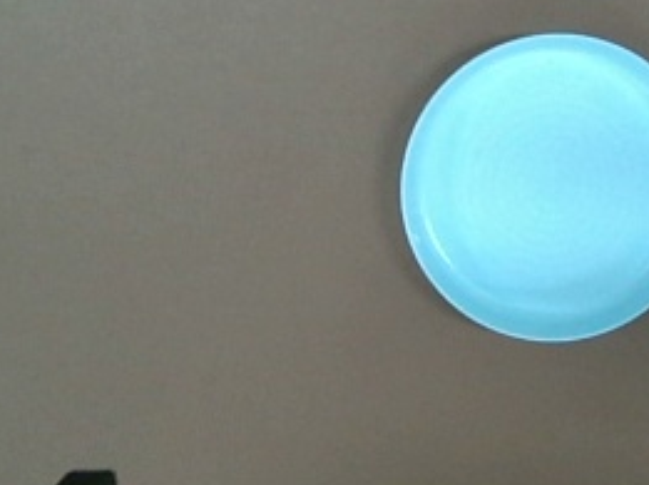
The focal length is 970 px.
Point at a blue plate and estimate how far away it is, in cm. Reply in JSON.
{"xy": [558, 160], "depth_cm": 58.9}
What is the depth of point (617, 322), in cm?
58.9
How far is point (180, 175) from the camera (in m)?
0.580
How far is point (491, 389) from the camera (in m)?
0.609
